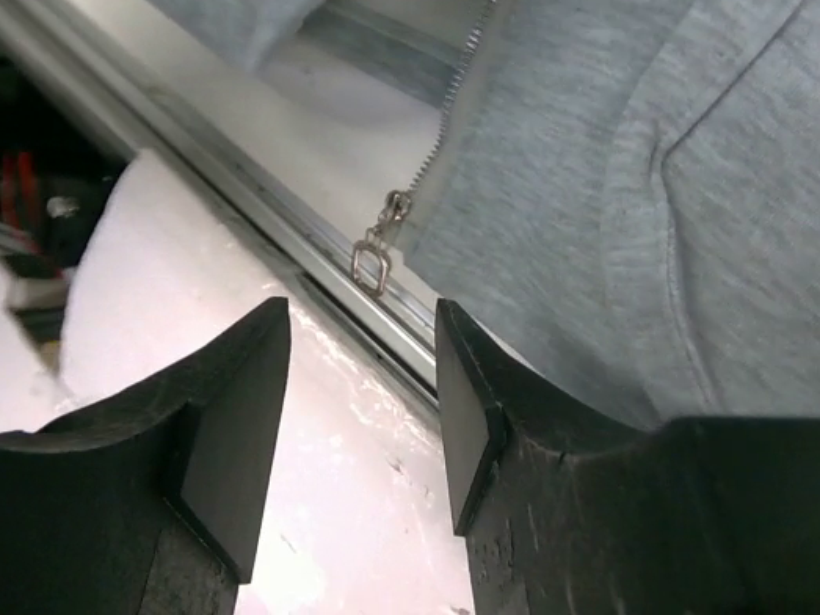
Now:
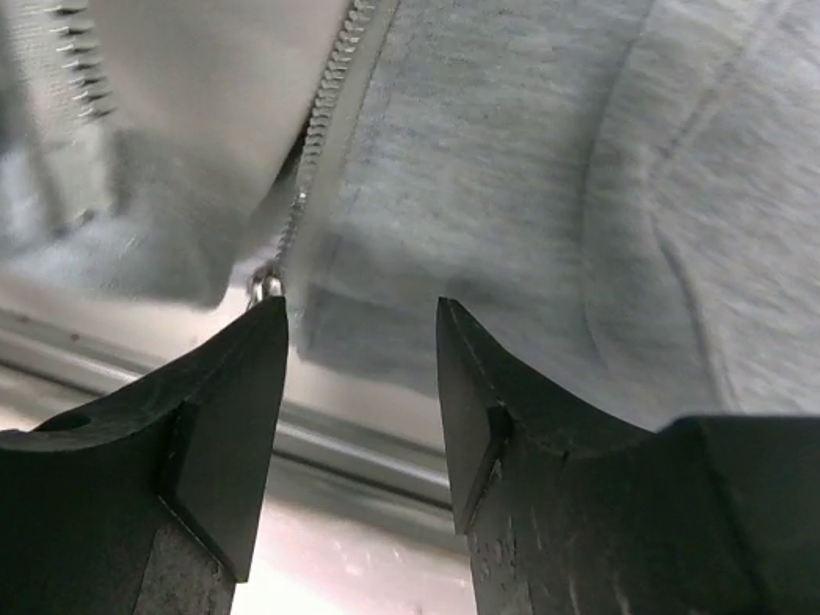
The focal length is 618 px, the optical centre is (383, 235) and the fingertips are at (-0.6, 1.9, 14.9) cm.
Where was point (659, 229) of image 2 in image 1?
[667, 193]
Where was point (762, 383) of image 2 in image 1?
[733, 349]
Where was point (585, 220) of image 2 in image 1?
[609, 172]
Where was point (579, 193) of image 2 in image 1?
[609, 151]
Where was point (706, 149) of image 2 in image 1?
[713, 131]
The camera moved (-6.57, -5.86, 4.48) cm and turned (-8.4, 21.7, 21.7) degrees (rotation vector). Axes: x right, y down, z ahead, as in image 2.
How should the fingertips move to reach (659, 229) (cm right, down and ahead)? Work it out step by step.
Match in image 1: (667, 193)
Lens distortion: small
Without the rotation = (667, 193) rotated by (8.4, -21.7, -21.7) degrees = (375, 54)
Disparity in x = 375 − 659 = -284 px
Pixels from centre = 375 − 383 = -8 px
Depth = (focal length × move right − pixels from centre × move ahead) ÷ disparity = (618 × (-6.57) − (-8) × 4.48) ÷ (-284) = (-4060.26 − (-35.84)) ÷ (-284) = -4024.42 ÷ (-284) = 14.2 cm
Right of the camera = (x − centre x) × depth ÷ focal length = (659 − 383) × 14.2 ÷ 618 = 6.3 cm
Down from the camera = (y − centre y) × depth ÷ focal length = (229 − 235) × 14.2 ÷ 618 = -0.1 cm
From the fingertips = (right, down, depth) − fingertips = (6.3, -0.1, 14.2) − (-0.6, 1.9, 14.9) = (6.9, -2.0, -0.7) cm
Between the fingers? no
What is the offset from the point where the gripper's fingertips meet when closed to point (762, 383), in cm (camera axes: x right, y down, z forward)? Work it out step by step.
Match in image 1: (733, 349)
Lens distortion: small
Without the rotation = (733, 349) rotated by (8.4, -21.7, -21.7) degrees = (470, 171)
Disparity in x = 470 − 762 = -292 px
Pixels from centre = 470 − 383 = 87 px
Depth = (focal length × move right − pixels from centre × move ahead) ÷ disparity = (618 × (-6.57) − 87 × 4.48) ÷ (-292) = (-4060.26 − 389.76) ÷ (-292) = -4450.02 ÷ (-292) = 15.2 cm
Right of the camera ≈ 9.5 cm
Down from the camera ≈ 3.7 cm
From the fingertips = (right, down, depth) − fingertips = (9.5, 3.7, 15.2) − (-0.6, 1.9, 14.9) = (10.1, 1.8, 0.3) cm
Between the fingers? no
